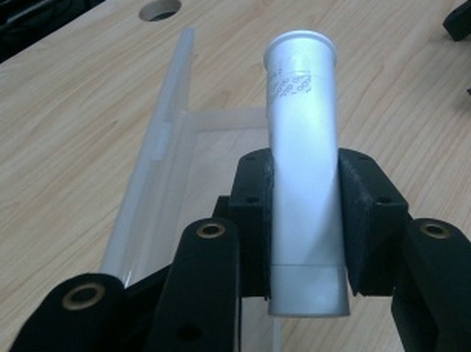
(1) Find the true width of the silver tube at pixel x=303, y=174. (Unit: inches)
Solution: 0.7 in
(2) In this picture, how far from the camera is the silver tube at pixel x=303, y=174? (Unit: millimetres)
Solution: 97 mm
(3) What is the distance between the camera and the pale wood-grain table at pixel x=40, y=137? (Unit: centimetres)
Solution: 27.5 cm
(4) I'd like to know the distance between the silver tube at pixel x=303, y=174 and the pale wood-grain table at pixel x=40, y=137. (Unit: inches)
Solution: 10.7 in
